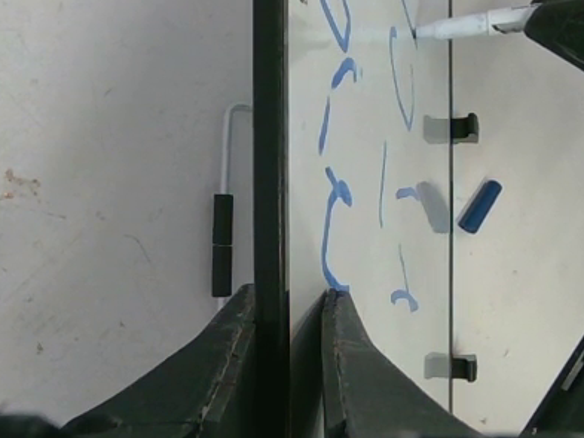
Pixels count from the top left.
> Let me know the depth of pixel (x=309, y=435). In cm, please. Round it.
13 centimetres
> Please compute the straight-line distance between pixel (x=234, y=383) and pixel (x=446, y=123). In cm, please. Round it.
33 centimetres
> how far away is pixel (x=485, y=343) from the camera in this shot
In cm, please. Round it.
44 centimetres
